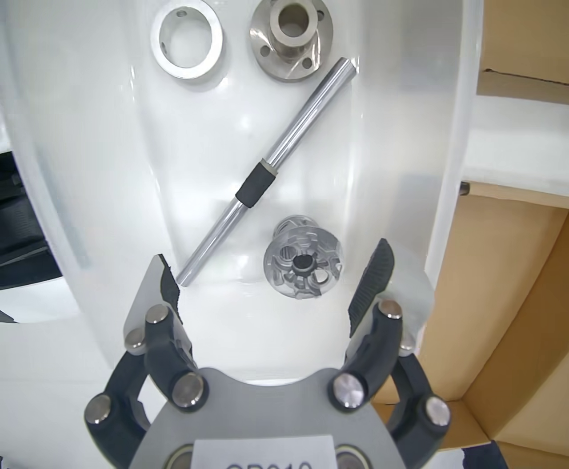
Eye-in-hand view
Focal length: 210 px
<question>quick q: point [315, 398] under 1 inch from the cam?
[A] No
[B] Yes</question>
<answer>A</answer>
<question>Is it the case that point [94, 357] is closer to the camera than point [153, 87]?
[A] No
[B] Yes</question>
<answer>A</answer>
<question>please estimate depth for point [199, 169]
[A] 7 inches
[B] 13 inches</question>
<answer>A</answer>
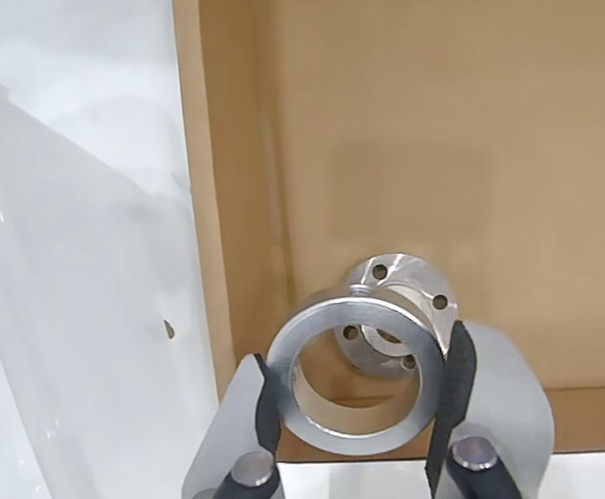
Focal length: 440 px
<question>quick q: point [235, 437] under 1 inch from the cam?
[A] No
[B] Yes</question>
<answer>A</answer>
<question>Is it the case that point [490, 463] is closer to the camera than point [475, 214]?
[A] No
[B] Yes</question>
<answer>B</answer>
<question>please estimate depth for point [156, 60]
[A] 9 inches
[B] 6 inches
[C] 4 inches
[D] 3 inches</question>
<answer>A</answer>
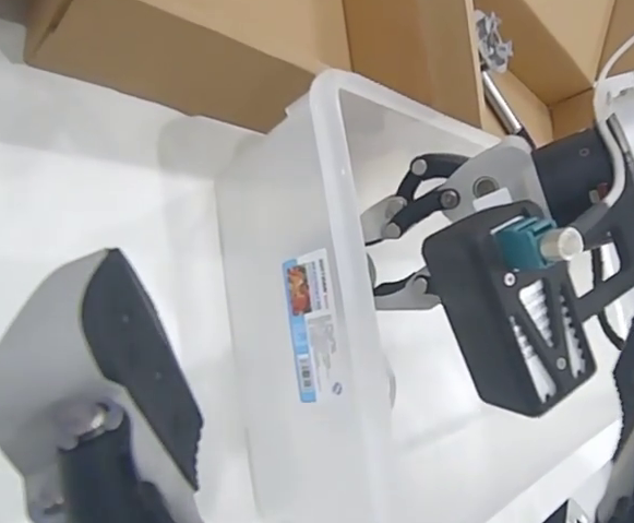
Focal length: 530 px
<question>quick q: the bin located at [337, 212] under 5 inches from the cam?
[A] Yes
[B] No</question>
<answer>B</answer>
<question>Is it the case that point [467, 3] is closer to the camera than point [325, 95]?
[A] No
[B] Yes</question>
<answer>A</answer>
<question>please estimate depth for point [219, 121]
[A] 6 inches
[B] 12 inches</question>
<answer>B</answer>
